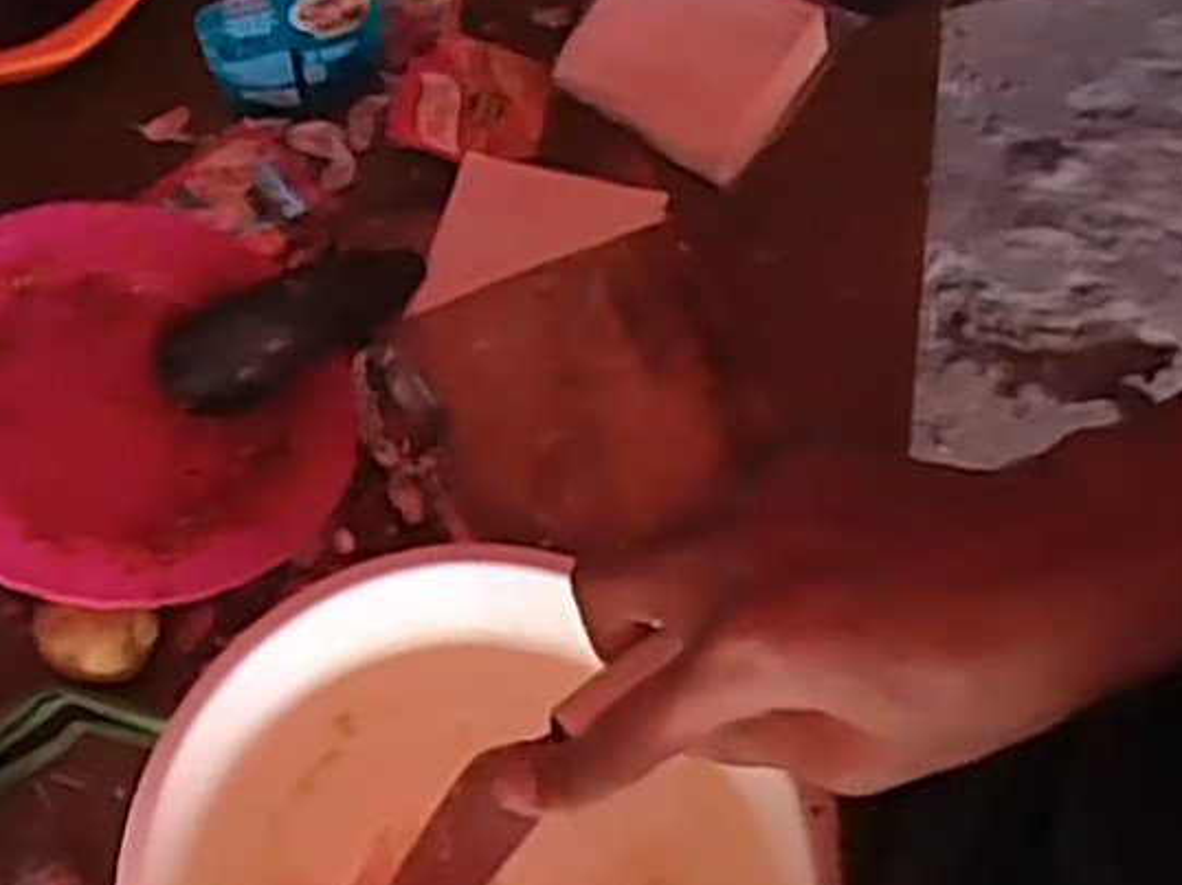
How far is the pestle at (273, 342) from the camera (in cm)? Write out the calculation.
Edge pixels: (159, 390), (421, 260)
True span ≈ 13.9 cm
Span in the image = √((421 - 159)² + (390 - 260)²) = 292 px
Focal length ≈ 1500 px
Distance from the camera = focal length · true span / span in the image = 1500 · 13.9 / 292 = 71.4 cm
